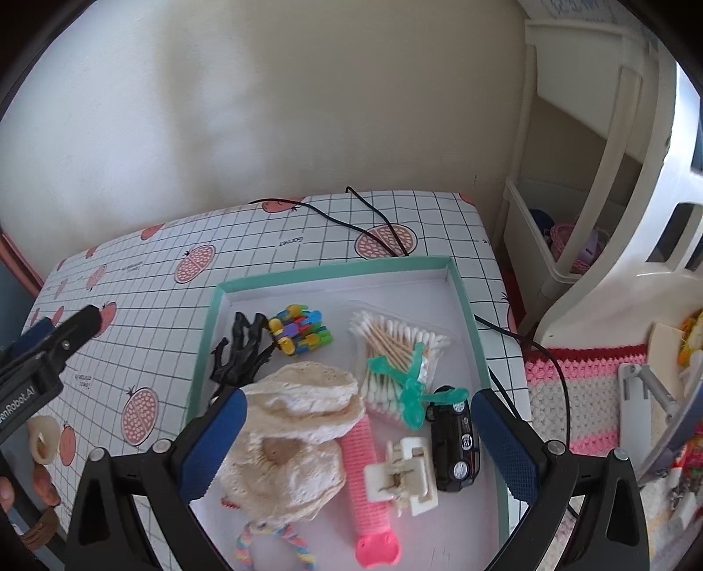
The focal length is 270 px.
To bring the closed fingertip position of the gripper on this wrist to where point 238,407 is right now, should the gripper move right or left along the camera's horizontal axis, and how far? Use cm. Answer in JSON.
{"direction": "left", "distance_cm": 4.6}

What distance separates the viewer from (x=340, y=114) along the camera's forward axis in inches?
12.83

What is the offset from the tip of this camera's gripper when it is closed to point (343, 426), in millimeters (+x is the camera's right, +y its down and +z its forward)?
(-5, 33, 15)

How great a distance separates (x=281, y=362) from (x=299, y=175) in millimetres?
345

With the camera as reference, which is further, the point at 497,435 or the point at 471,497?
the point at 471,497

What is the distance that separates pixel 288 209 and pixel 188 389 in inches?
10.76

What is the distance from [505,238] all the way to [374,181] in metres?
0.24

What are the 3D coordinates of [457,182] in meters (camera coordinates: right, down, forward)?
(0.172, -0.199, 0.378)

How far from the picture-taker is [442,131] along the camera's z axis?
30.8 centimetres

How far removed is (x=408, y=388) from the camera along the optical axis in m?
0.17

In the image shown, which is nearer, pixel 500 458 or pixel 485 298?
pixel 500 458

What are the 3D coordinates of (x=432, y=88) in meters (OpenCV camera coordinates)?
(0.106, -0.283, 0.256)

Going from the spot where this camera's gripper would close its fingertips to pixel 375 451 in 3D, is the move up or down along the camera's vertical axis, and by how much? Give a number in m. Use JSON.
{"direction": "down", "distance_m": 0.060}

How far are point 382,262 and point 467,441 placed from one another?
0.16 meters

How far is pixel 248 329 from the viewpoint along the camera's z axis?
0.23m

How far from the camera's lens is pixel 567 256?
217 millimetres

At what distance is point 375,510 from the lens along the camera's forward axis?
0.13 metres

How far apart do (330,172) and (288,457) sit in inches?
16.22

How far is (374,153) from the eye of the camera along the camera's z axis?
14.22 inches

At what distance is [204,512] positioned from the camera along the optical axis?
148mm

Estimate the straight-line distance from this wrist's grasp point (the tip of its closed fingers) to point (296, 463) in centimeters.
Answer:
6.2

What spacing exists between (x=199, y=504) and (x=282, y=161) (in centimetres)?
48.4

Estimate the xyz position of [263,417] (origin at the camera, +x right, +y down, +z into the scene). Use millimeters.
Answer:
(-49, 64, 138)

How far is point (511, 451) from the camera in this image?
0.07 m

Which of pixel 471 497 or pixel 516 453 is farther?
pixel 471 497

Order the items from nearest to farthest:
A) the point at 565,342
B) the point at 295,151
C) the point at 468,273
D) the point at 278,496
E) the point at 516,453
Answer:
1. the point at 516,453
2. the point at 278,496
3. the point at 565,342
4. the point at 468,273
5. the point at 295,151

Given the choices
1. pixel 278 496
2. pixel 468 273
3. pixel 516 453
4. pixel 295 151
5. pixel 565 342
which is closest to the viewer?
pixel 516 453
